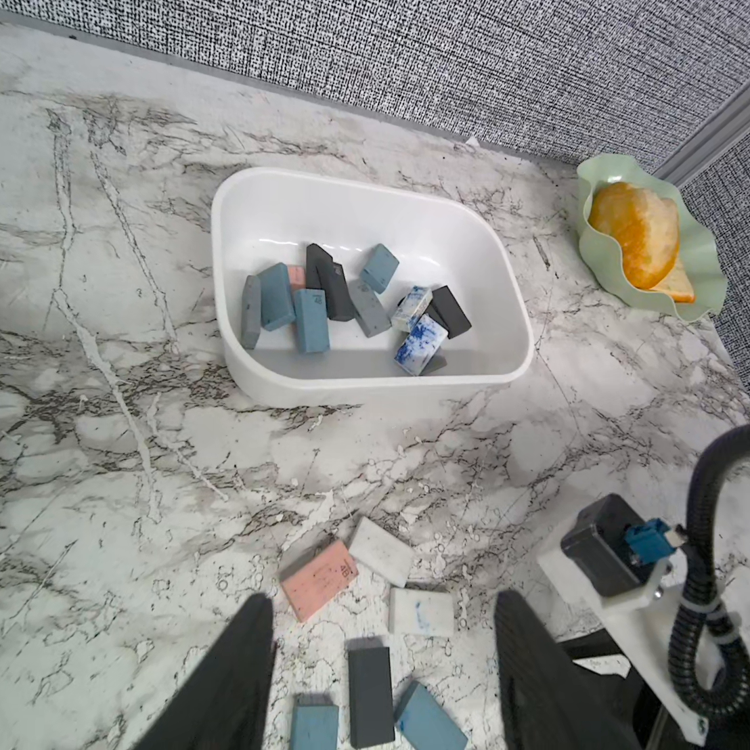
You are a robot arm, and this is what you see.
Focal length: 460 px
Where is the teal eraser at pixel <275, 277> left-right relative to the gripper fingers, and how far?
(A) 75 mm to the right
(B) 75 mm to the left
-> (B)
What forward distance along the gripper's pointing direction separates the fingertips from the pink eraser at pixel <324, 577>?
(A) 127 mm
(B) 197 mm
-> (A)
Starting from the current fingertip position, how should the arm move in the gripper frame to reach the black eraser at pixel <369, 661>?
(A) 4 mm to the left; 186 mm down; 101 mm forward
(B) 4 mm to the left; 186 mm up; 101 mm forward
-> (A)
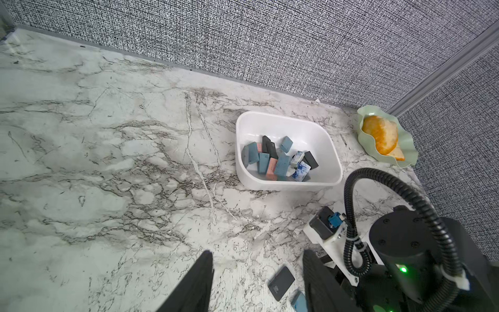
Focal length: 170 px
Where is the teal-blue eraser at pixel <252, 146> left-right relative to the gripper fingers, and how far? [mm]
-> 5 mm to the left
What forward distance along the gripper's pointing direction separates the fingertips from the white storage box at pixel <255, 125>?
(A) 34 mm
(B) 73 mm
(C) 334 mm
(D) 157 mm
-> (C)
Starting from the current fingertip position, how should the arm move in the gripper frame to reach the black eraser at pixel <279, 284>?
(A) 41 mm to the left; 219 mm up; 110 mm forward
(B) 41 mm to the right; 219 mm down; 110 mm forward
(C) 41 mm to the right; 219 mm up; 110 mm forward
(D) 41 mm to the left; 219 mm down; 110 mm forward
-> (B)
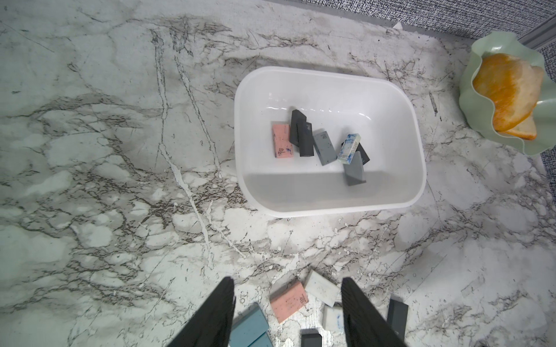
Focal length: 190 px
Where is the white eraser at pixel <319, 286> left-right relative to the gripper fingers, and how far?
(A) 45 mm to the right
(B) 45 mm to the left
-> (A)
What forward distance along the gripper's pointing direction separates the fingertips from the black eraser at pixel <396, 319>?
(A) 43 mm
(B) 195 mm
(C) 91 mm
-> (C)
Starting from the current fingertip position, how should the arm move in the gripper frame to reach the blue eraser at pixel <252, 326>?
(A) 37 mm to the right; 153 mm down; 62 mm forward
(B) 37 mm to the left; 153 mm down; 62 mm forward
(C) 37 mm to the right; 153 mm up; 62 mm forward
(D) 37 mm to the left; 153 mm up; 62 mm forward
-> (B)
